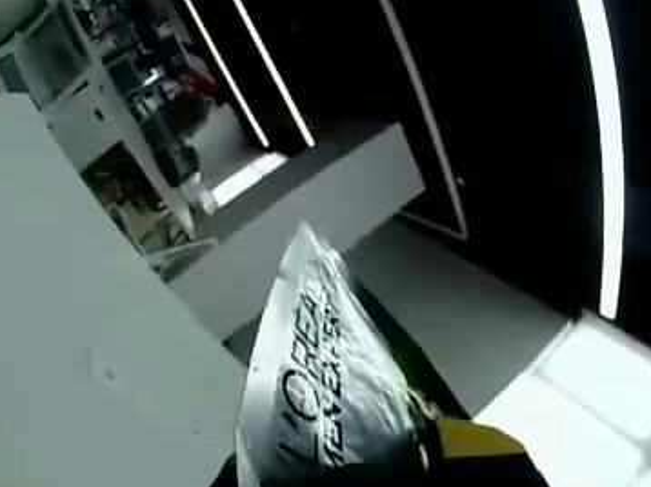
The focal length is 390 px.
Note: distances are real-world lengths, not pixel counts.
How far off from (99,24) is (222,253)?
420.7cm

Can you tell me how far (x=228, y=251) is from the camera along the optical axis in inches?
113.60

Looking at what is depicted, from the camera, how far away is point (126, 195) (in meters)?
3.016

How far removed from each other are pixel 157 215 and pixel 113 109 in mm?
1295

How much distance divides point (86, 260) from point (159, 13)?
584.7cm

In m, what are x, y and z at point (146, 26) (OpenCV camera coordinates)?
(-2.625, -3.021, 4.397)

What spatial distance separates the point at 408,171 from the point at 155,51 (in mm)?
3593

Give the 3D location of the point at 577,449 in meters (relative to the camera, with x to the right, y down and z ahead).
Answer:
(1.544, 1.322, 1.785)

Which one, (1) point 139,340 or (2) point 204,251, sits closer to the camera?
(1) point 139,340

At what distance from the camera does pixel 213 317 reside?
9.902ft

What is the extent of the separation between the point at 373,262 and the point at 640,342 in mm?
2608

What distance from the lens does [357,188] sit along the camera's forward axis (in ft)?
10.346

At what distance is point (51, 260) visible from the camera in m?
0.501

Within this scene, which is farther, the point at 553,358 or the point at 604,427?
the point at 553,358

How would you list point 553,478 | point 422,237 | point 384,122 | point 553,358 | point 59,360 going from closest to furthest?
point 59,360, point 553,478, point 553,358, point 384,122, point 422,237

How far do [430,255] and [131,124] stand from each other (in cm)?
290.4

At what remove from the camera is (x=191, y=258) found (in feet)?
9.203

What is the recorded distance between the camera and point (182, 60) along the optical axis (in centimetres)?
449.3

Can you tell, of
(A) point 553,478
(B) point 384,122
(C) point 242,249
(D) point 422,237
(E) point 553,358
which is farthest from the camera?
(D) point 422,237

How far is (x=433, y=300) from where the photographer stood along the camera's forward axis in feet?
10.557

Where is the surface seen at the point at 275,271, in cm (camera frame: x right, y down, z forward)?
(-40.9, 22.7, 311.7)

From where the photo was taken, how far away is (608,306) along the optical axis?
2037 millimetres

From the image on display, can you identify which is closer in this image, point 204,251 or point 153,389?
point 153,389
